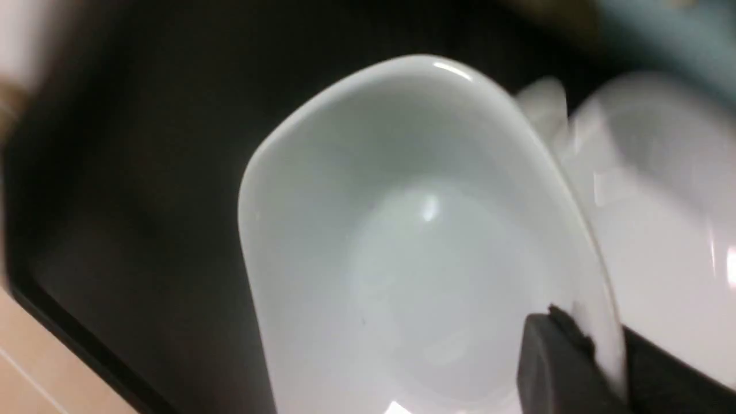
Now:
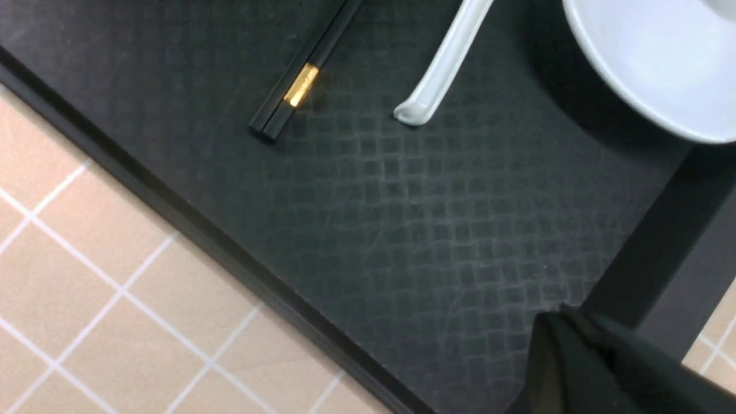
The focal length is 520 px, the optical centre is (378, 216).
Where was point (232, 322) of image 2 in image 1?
out of view
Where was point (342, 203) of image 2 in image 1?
out of view
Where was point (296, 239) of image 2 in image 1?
out of view
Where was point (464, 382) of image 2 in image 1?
out of view
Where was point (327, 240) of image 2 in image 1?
out of view
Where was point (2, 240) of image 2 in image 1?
out of view
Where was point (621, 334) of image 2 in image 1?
on the gripper
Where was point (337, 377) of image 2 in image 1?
out of view
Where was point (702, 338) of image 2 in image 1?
out of view
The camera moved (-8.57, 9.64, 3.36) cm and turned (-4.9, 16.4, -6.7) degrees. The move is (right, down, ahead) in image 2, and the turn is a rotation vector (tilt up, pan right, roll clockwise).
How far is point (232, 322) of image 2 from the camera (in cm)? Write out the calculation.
In image 1: out of view, so can't triangulate
Depth by eye ≈ 22.2 cm
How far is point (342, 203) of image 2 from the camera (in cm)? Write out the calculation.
In image 1: out of view, so can't triangulate
Depth by eye ≈ 23.8 cm
